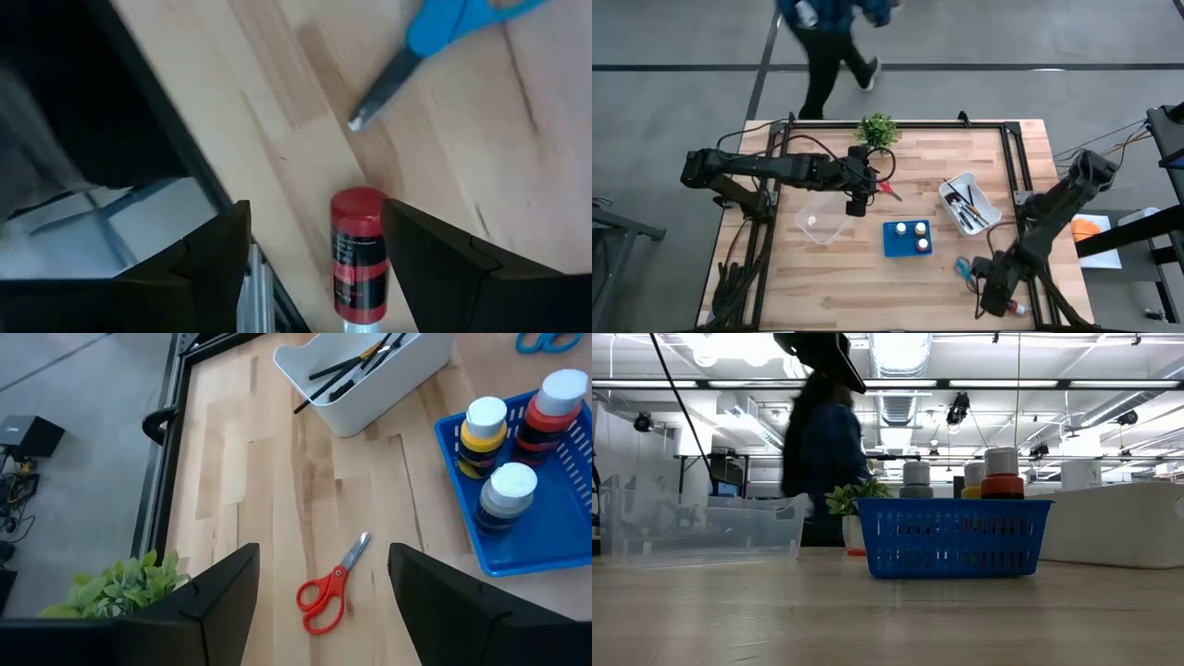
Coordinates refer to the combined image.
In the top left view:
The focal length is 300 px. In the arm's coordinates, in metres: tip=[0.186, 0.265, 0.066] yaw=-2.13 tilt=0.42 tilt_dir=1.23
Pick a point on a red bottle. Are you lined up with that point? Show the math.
Red bottle: at (359, 254)
Going straight down, the gripper lands at: (365, 145)
Gap right in the picture ≈ 0.009 m
Gap up in the picture ≈ -0.051 m
Picture right, in the arm's axes = (cos(yaw), sin(yaw)) = (cos(-2.13), sin(-2.13)) = (-0.531, -0.848)
Picture up, in the arm's axes = (-sin(yaw), cos(yaw)) = (0.848, -0.531)
Move = gap right × picture right + gap up × picture up = 0.009 × (-0.531, -0.848) + (-0.051) × (0.848, -0.531) = (-0.048, 0.019) m
Goal = tip + move = (0.186, 0.265) + (-0.048, 0.019) = (0.138, 0.284) m
Distance to move = √((-0.048)² + 0.019²) = 0.052 m
Lined up (within 0.02 m)? 0.052 ≥ 0.02, so no
